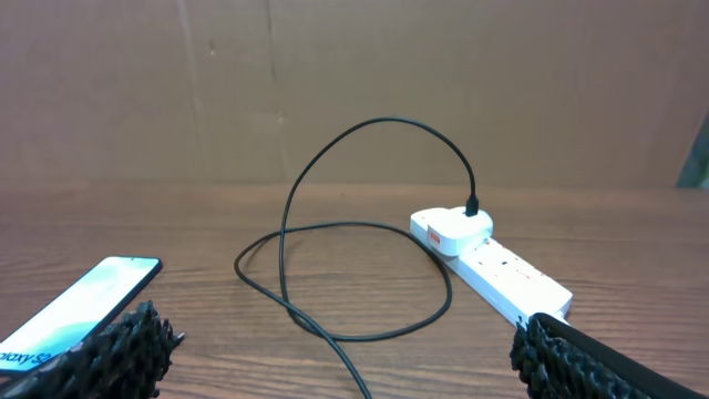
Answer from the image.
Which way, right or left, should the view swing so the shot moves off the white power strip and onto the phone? Left
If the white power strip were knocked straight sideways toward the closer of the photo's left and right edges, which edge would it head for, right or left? Right
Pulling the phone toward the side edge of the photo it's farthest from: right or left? Right
